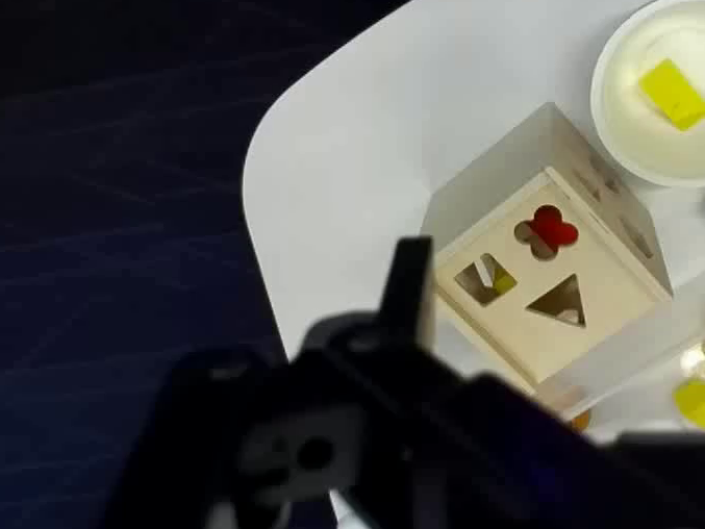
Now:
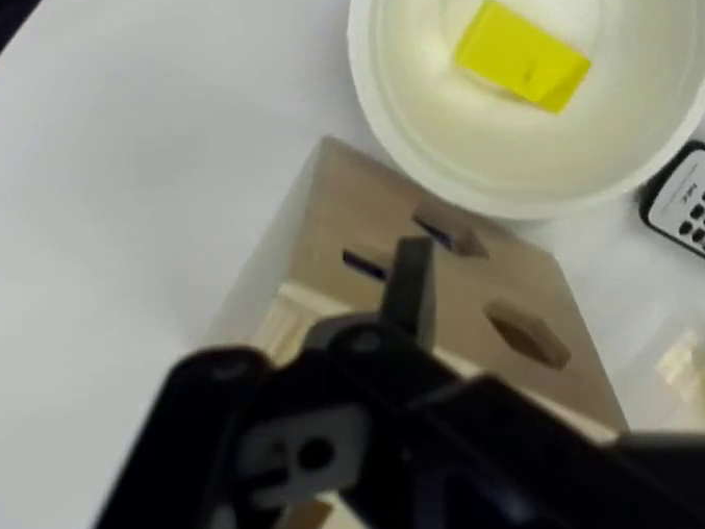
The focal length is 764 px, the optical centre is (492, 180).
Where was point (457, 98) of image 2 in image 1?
[632, 105]
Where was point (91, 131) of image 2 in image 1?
[437, 61]
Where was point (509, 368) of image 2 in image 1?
[634, 239]
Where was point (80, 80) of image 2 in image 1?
[444, 34]
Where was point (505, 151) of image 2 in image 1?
[648, 142]
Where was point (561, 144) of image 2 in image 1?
[679, 149]
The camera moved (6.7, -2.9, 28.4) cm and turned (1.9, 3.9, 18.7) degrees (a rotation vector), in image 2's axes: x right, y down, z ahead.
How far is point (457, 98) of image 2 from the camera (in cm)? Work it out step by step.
In image 1: (632, 105)
Lens distortion: small
Without the rotation = (632, 105) rotated by (-1.9, -3.9, -18.7) degrees = (552, 99)
Parallax in x = 552 - 457 = 95 px
Pixels from centre = 552 - 492 = 60 px
Depth = (focal length * move right - pixels from centre * move ahead) / parallax = (764 * 6.7 - 60 * 28.4) / 95 = (5118.8 - 1704) / 95 = 3414.8 / 95 = 35.9 cm
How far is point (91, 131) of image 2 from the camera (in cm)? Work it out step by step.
In image 1: (437, 61)
Lens distortion: small
Without the rotation = (437, 61) rotated by (-1.9, -3.9, -18.7) degrees = (354, 118)
Parallax in x = 354 - 91 = 263 px
Pixels from centre = 354 - 492 = -138 px
Depth = (focal length * move right - pixels from centre * move ahead) / parallax = (764 * 6.7 - (-138) * 28.4) / 263 = (5118.8 - (-3919.2)) / 263 = 9038 / 263 = 34.4 cm
